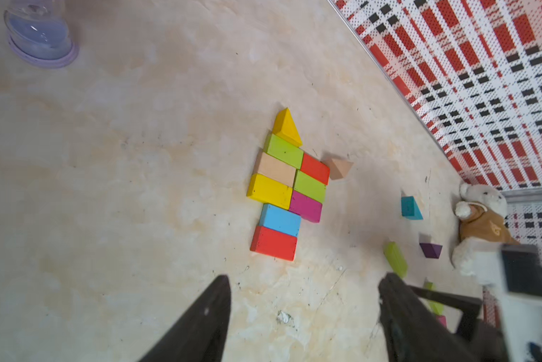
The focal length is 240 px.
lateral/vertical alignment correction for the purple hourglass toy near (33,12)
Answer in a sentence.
That's 19.0cm left and 9.3cm up.

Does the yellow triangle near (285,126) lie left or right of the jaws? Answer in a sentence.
It's left for the yellow triangle near (285,126).

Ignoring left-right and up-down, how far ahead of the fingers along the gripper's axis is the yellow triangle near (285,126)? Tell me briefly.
26.3cm forward.

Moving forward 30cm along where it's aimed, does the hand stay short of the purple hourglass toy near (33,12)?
No.

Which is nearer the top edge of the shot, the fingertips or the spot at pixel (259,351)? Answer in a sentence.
The fingertips are closer to the top edge than the spot at pixel (259,351).

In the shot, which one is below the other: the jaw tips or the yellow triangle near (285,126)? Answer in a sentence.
The jaw tips appear below the yellow triangle near (285,126) in the shot.

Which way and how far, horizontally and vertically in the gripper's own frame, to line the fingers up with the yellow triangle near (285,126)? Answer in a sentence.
Go 2.7cm left and 3.9cm down.

